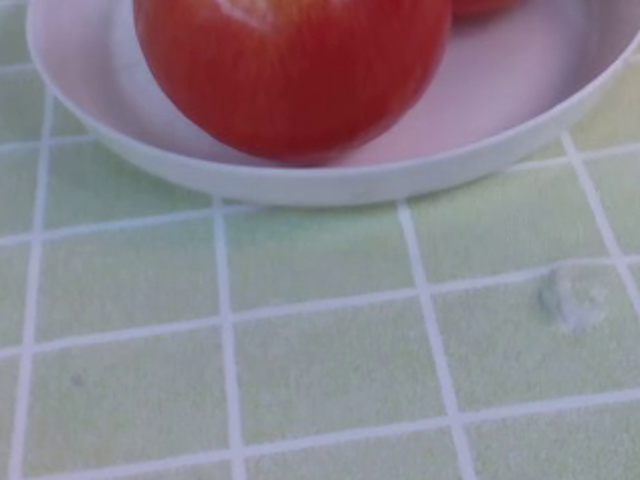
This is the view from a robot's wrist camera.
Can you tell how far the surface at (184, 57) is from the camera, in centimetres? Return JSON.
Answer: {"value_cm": 28.6}
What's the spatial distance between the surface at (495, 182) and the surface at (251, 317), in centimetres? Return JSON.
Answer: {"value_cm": 7.6}
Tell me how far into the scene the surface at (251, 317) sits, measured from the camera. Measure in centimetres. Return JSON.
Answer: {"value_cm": 29.5}
